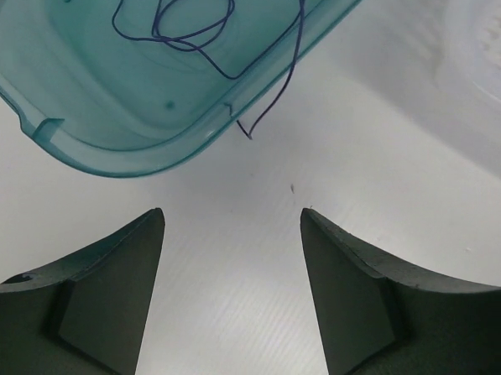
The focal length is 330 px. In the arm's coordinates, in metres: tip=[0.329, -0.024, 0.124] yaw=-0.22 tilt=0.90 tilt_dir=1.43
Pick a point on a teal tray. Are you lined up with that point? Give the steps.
Teal tray: at (117, 106)
Spot straight below the gripper: (248, 201)
Error right in the image ~ -0.109 m
Error up in the image ~ 0.080 m
Image right, in the arm's axes = (cos(yaw), sin(yaw)) = (cos(-0.22), sin(-0.22)) = (0.976, -0.218)
Image up, in the arm's axes = (-sin(yaw), cos(yaw)) = (0.218, 0.976)
Move = error right * image right + error up * image up = -0.109 * (0.976, -0.218) + 0.080 * (0.218, 0.976) = (-0.089, 0.102) m
Goal = tip + move = (0.329, -0.024) + (-0.089, 0.102) = (0.240, 0.078) m
Distance to move = sqrt((-0.089)**2 + 0.102**2) = 0.135 m
Lined up (within 0.02 m)? 0.135 >= 0.02, so no
